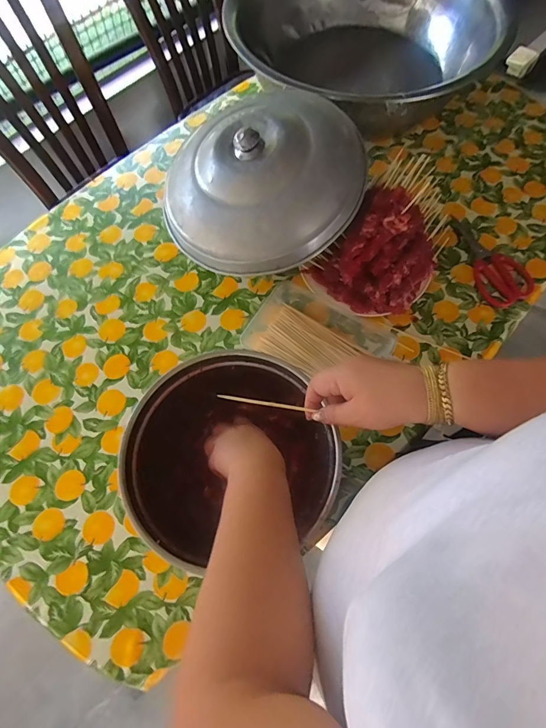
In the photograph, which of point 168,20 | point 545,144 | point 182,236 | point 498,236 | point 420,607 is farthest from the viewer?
point 168,20

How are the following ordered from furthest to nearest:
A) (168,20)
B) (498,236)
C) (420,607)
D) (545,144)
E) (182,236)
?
1. (168,20)
2. (545,144)
3. (498,236)
4. (182,236)
5. (420,607)

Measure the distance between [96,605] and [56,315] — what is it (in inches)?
19.85

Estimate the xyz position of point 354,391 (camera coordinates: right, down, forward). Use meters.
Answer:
(0.081, 0.027, 0.368)

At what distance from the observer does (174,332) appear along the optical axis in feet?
2.29

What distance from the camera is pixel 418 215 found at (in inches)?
25.52

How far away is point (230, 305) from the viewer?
0.72m

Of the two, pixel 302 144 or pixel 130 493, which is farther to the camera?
pixel 302 144

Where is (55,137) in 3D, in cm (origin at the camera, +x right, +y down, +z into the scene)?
(-66.9, -69.6, 114.9)

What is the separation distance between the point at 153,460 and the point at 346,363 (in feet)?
1.14

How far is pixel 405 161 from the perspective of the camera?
2.883 feet

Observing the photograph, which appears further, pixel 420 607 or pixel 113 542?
pixel 113 542

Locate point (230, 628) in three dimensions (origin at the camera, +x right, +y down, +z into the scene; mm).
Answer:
(-32, 194, 275)

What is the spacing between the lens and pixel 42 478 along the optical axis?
0.61m

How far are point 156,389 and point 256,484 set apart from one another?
0.683ft

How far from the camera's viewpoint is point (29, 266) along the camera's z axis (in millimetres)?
767

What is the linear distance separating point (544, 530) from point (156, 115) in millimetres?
1617

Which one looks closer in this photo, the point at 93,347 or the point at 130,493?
the point at 130,493

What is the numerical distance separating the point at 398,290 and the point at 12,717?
1.59 meters

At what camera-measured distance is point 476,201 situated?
2.640 ft

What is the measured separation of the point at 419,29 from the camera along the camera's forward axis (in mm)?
929

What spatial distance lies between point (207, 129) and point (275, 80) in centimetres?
21.5

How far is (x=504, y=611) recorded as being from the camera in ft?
0.50
